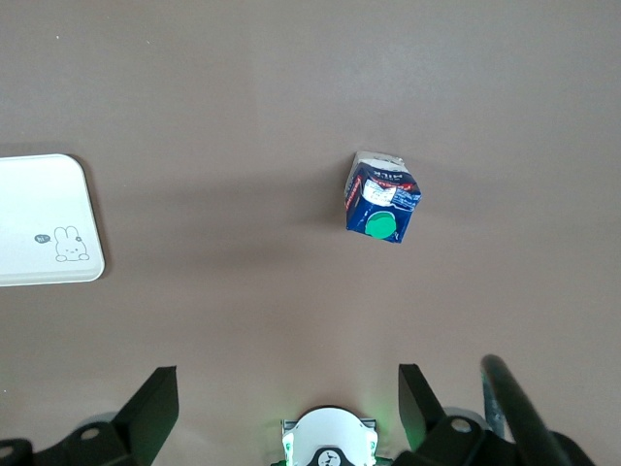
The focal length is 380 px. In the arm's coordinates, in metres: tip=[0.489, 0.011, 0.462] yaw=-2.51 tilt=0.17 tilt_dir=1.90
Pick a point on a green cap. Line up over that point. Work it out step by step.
Green cap: pixel (380, 227)
Where the gripper would land: (317, 192)
Offset right in the image ≈ 0.077 m
Offset up in the image ≈ -0.007 m
Image right, in the arm's axes = (cos(yaw), sin(yaw)) = (cos(-2.51), sin(-2.51)) = (-0.807, -0.590)
Image up, in the arm's axes = (-sin(yaw), cos(yaw)) = (0.590, -0.807)
Move = offset right × image right + offset up × image up = 0.077 × (-0.807, -0.590) + (-0.007) × (0.590, -0.807) = (-0.066, -0.040) m
Goal = tip + move = (0.489, 0.011) + (-0.066, -0.040) = (0.423, -0.029) m
Distance to move = √((-0.066)² + (-0.040)²) = 0.077 m
Lined up before the move (within 0.02 m)? 0.077 ≥ 0.02, so no
